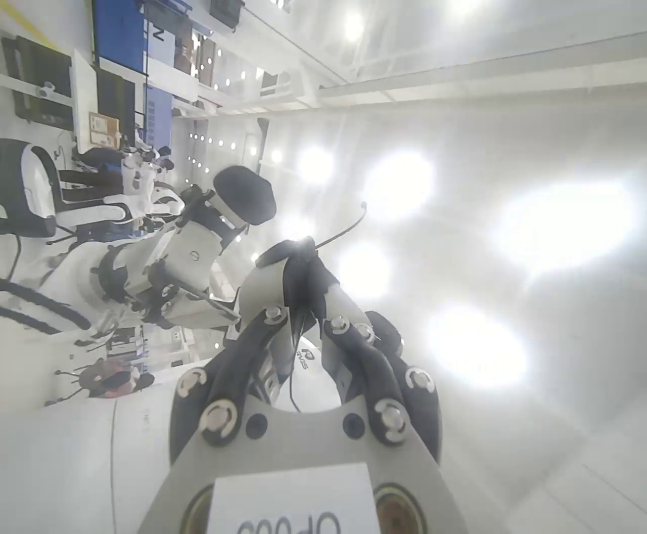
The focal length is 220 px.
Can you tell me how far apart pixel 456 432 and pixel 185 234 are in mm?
2881

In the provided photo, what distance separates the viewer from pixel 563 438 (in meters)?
1.571

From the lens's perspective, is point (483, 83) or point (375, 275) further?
point (375, 275)

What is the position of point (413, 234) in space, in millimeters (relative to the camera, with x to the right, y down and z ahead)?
(1114, -332, 2448)

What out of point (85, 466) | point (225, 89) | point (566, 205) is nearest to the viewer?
point (85, 466)

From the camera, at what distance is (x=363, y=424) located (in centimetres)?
6.5

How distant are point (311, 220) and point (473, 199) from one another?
7.529ft

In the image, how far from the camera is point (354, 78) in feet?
8.918

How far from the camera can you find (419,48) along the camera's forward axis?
7.396ft

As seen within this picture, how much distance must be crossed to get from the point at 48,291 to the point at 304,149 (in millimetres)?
4293

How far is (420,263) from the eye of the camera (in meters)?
2.397

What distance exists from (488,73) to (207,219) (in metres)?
2.402

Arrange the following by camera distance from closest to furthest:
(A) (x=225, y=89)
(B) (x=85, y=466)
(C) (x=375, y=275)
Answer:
(B) (x=85, y=466) → (C) (x=375, y=275) → (A) (x=225, y=89)

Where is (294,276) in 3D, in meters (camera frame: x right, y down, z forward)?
(-0.009, 0.006, 0.128)

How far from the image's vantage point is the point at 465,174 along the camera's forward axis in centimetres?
204.8

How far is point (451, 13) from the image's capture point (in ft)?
6.576

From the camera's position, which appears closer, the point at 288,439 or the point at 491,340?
the point at 288,439

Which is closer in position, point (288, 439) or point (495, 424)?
point (288, 439)

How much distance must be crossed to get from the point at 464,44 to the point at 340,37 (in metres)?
1.835

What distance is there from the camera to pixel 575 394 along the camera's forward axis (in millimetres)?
1512

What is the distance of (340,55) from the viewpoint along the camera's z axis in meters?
2.929

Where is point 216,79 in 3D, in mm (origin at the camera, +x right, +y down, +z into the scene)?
(-2464, -4816, 5831)

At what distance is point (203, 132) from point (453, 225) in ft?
24.883
